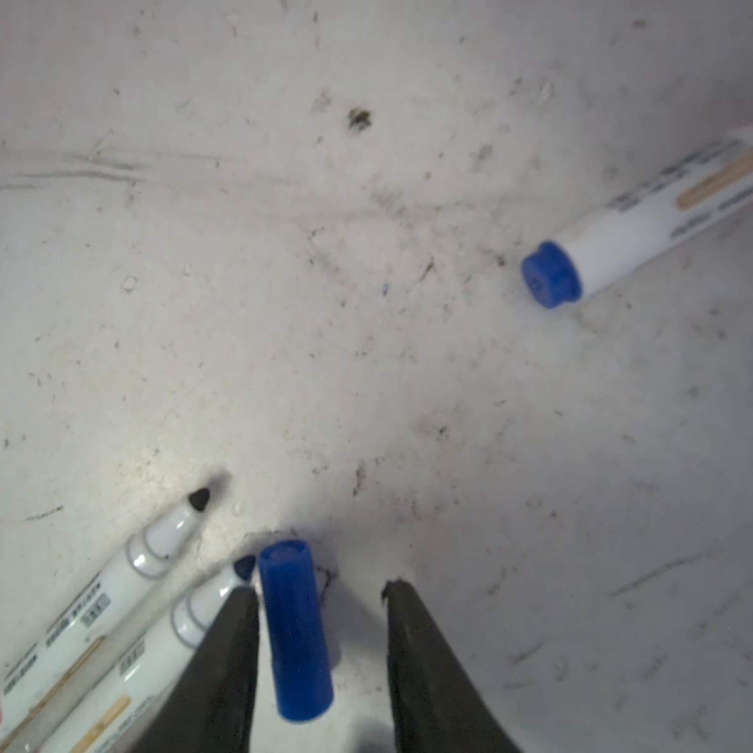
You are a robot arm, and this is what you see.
Along the gripper's pointing direction, the loose pens lie ahead of the fingertips by 1.2 cm.
In the plane normal to the approach direction, the tool must move to align with the loose pens by 4.2 cm to the left and 0.0 cm up.
With respect to the gripper tips, the lateral displacement of the blue cap is 0.4 cm to the left.
In the end effector frame, the vertical misalignment between the approach axis and the blue cap is 1.0 cm down.
